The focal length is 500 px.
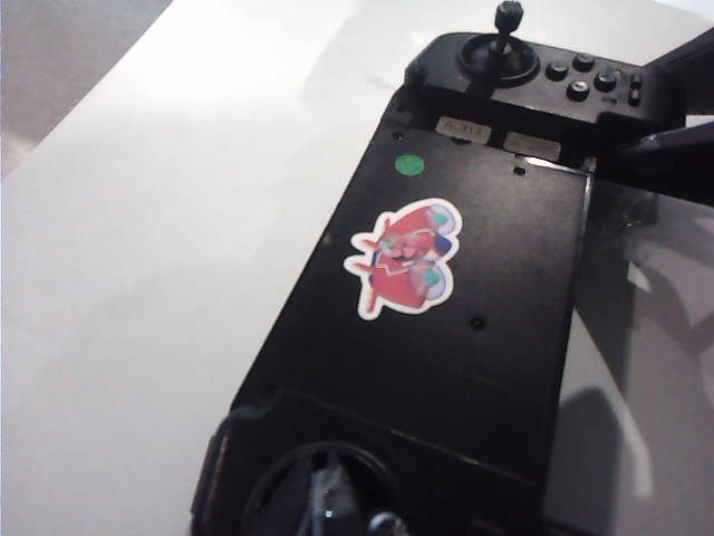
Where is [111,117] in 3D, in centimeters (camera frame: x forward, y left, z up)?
(21.5, 10.8, 6.4)

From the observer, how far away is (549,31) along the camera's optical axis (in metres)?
0.286

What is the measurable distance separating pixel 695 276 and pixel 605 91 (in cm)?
8.3

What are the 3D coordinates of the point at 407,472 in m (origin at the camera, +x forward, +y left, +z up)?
(0.117, -0.010, -0.047)

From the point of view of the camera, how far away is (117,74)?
22.9cm

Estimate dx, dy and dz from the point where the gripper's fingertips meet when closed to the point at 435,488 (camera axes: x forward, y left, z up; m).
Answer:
(0.021, -0.025, -0.012)

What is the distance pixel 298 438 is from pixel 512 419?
5.5 cm

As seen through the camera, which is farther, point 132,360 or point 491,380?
point 132,360

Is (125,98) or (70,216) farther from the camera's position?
(125,98)

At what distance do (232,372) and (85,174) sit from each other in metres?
0.102

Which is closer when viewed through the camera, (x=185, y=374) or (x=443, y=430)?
(x=443, y=430)

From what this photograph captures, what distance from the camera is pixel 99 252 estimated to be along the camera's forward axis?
0.180 metres

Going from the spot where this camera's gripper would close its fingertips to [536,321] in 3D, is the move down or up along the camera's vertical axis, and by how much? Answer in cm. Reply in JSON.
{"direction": "up", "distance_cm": 2.3}

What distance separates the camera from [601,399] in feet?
0.565

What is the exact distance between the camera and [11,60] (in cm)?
122.0

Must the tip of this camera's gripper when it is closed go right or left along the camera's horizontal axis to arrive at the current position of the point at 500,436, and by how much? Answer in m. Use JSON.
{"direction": "right", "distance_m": 0.043}

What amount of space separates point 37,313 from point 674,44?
344 millimetres

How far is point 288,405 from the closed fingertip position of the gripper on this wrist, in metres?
0.032

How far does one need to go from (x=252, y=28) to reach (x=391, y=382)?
0.205 metres

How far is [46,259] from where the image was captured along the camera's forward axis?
176mm

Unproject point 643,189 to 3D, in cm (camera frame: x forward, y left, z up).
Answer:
(19.2, -10.4, 3.0)

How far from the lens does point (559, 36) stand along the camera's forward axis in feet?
0.932

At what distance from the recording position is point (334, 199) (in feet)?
0.671

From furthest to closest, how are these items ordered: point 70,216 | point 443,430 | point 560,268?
point 70,216 > point 560,268 > point 443,430

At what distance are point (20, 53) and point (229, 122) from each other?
1.362m

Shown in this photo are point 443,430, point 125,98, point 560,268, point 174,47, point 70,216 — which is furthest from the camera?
point 174,47

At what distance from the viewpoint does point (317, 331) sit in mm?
143
